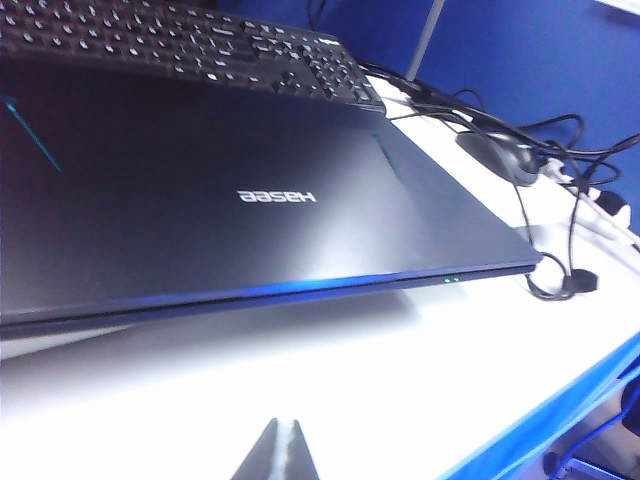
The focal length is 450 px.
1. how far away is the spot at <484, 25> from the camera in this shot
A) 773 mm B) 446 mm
A
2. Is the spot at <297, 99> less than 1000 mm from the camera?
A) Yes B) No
A
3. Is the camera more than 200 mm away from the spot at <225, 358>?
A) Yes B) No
A
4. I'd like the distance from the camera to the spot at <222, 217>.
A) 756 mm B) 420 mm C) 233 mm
C
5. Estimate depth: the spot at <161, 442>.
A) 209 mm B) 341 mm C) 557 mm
A
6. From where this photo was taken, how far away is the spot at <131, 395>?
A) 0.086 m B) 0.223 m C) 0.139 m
B
